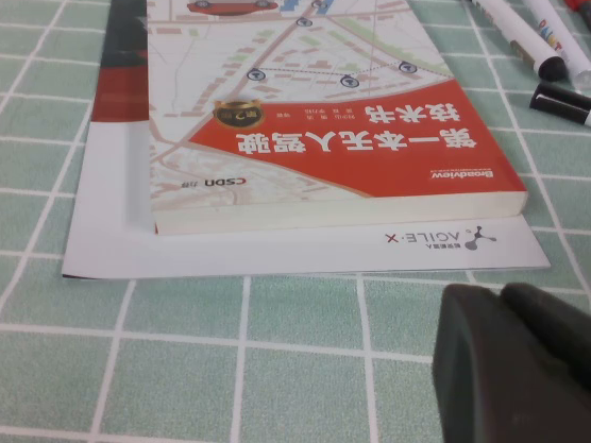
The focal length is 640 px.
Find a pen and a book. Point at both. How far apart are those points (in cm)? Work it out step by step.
Pen: pixel (525, 41), depth ≈ 42.4 cm
Book: pixel (308, 107), depth ≈ 36.8 cm
Gap in the image plane ≈ 15.4 cm
Depth gap = 42.4 − 36.8 = 5.6 cm
Total distance = √(gap in the image plane² + depth gap²) = √(15.4² + 5.6²) = 16.4 cm
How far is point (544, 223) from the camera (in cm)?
31.5
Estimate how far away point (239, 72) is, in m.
0.402
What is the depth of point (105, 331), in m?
0.271
